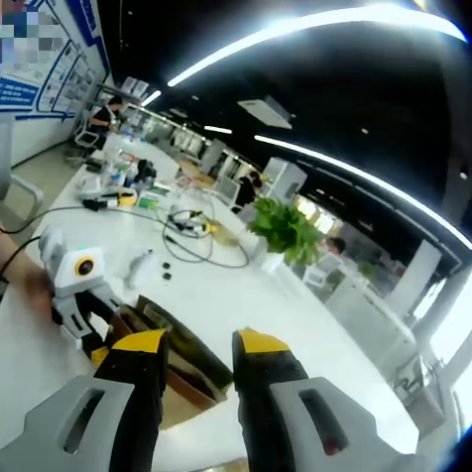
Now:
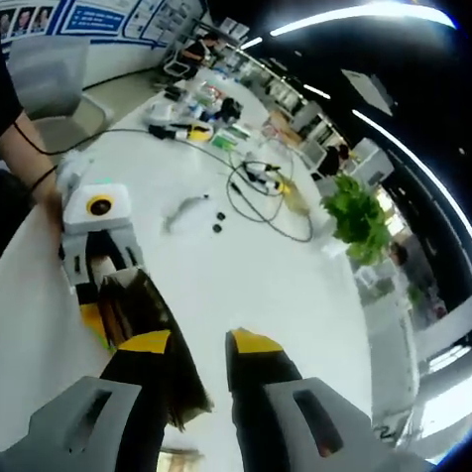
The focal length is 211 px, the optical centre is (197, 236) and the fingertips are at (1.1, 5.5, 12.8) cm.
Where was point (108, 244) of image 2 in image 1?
[94, 300]
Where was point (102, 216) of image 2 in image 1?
[87, 276]
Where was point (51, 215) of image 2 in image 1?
[31, 288]
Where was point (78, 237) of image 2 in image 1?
[68, 299]
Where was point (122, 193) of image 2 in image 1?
[99, 254]
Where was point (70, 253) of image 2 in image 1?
[66, 313]
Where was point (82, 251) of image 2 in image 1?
[76, 310]
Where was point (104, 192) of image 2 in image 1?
[86, 255]
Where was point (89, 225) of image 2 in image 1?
[76, 286]
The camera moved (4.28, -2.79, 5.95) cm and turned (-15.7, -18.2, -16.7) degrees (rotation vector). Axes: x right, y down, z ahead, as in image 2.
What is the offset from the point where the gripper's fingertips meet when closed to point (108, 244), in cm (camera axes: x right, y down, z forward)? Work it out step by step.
Match in image 1: (94, 300)
Lens distortion: too large to triangulate
Depth ≈ 23.1 cm
Right of the camera ≈ -10.3 cm
Down from the camera ≈ 0.9 cm
Offset = (right, down, depth) - fingertips = (-10.3, 0.9, 23.1) - (1.1, 5.5, 12.8) = (-11.4, -4.6, 10.3) cm
Between the fingers? no
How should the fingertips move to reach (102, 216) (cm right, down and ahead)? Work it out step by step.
Match in image 1: (87, 276)
Lens distortion: too large to triangulate
Depth ≈ 20.5 cm
Right of the camera ≈ -9.9 cm
Down from the camera ≈ -2.1 cm
Offset = (right, down, depth) - fingertips = (-9.9, -2.1, 20.5) - (1.1, 5.5, 12.8) = (-11.0, -7.6, 7.7) cm
Between the fingers? no
